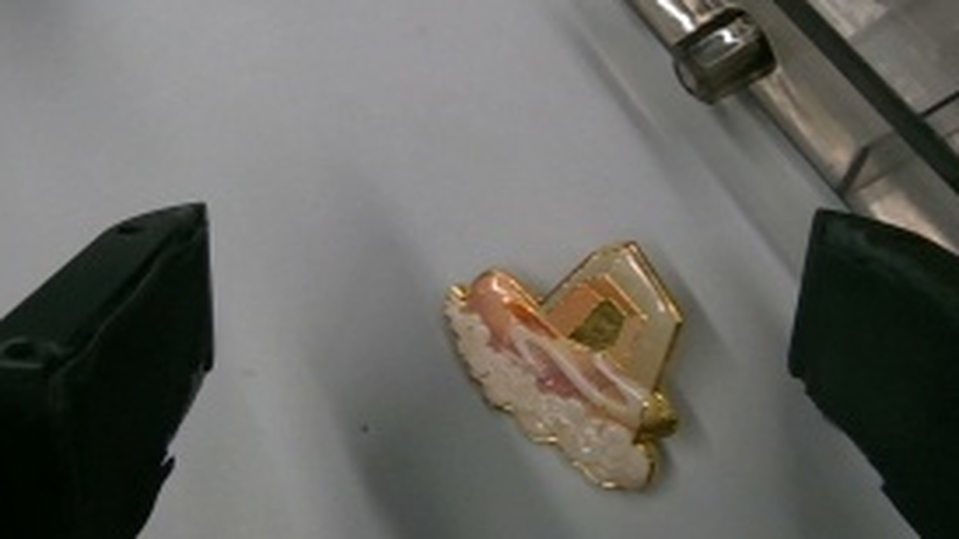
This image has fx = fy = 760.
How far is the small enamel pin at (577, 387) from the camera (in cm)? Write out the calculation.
True span ≈ 2.8 cm
Endpoints: (557, 285), (596, 481)
Apparent span = √((596 - 557)² + (481 - 285)²) = 200 px
Distance from the camera = focal length × true span / apparent span = 760 × 2.8 / 200 = 10.6 cm
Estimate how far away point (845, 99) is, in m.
0.10
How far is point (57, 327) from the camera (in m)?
0.06
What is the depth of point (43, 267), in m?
0.15
